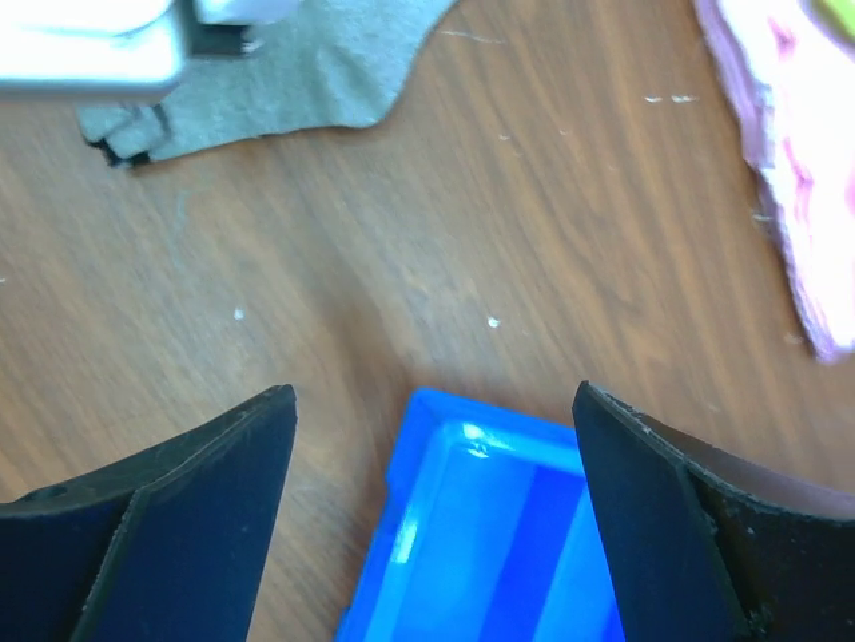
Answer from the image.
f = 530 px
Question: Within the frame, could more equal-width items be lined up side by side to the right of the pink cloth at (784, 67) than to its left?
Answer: No.

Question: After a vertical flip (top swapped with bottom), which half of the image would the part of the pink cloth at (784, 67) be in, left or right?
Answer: Right.

